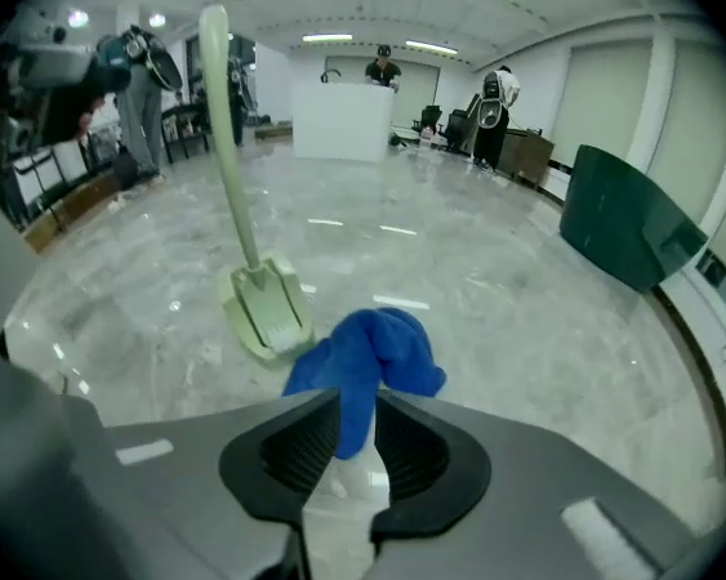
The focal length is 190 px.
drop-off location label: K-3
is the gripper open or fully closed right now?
It's mostly closed, with the jaw tips pinched together on something.

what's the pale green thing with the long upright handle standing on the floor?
looks like a cleaning tool, maybe a brush or dustpan

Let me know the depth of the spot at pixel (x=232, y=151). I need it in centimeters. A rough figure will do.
The camera is 11 cm from the spot at pixel (x=232, y=151).

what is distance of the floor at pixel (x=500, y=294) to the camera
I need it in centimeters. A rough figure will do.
About 39 cm.

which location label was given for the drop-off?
The drop-off location is K-3.

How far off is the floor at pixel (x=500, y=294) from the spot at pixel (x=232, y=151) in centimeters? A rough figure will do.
Best guess: 51 cm.

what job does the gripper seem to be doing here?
handling a cloth, probably for cleaning

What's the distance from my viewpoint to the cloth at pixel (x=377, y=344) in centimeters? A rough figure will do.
About 22 cm.

